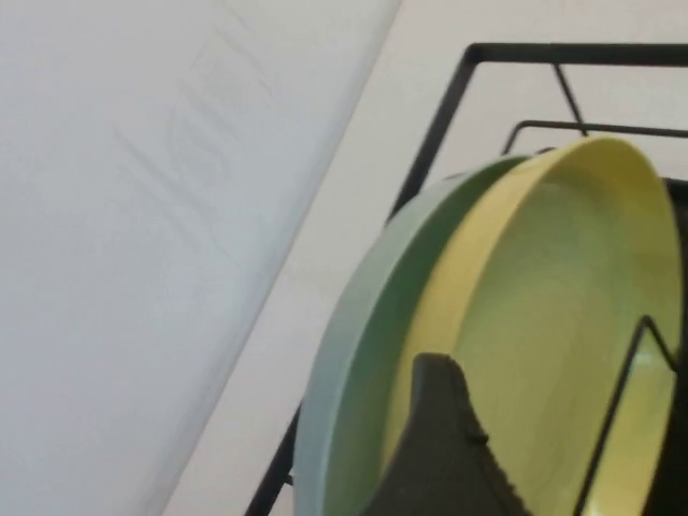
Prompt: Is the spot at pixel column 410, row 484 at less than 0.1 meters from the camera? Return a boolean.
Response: True

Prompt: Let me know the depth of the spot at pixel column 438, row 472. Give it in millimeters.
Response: 75 millimeters

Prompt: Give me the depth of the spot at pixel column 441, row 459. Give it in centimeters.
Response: 7.8 centimeters

